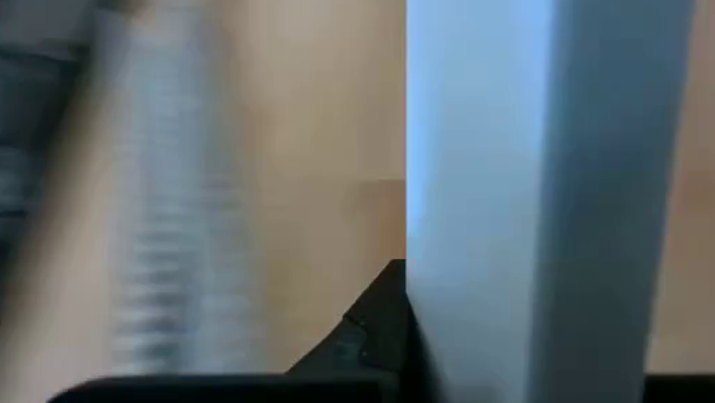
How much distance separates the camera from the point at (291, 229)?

About 0.248 m

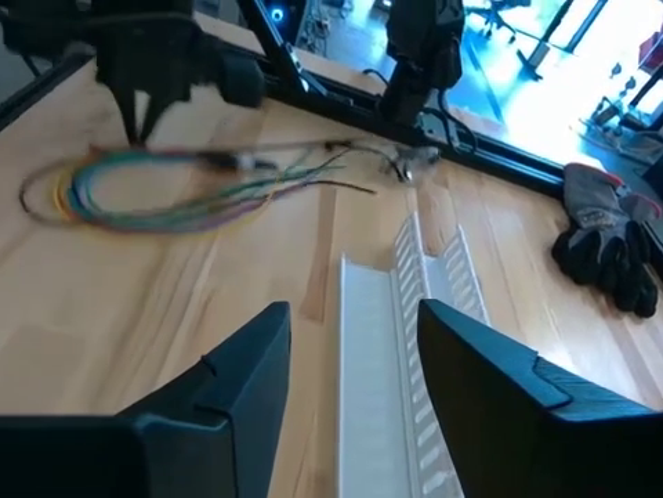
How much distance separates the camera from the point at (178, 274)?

About 0.332 m

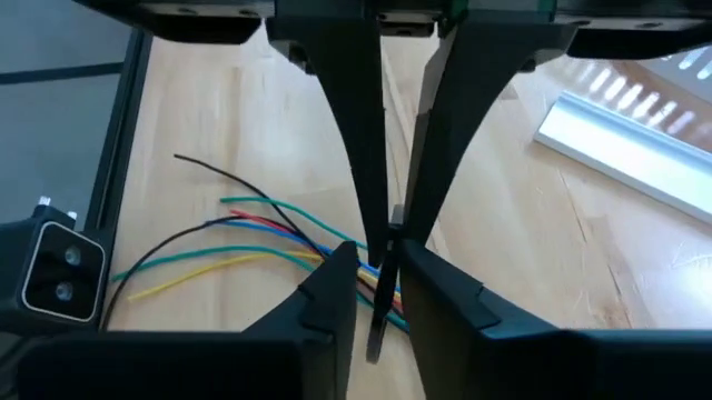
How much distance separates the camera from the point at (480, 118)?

About 0.096 m

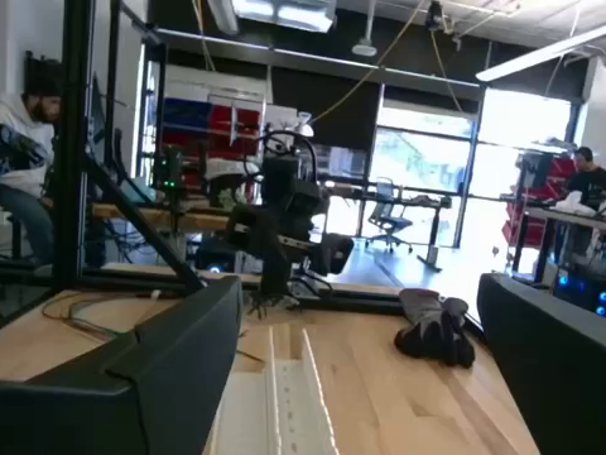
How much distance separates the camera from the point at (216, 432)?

About 0.416 m

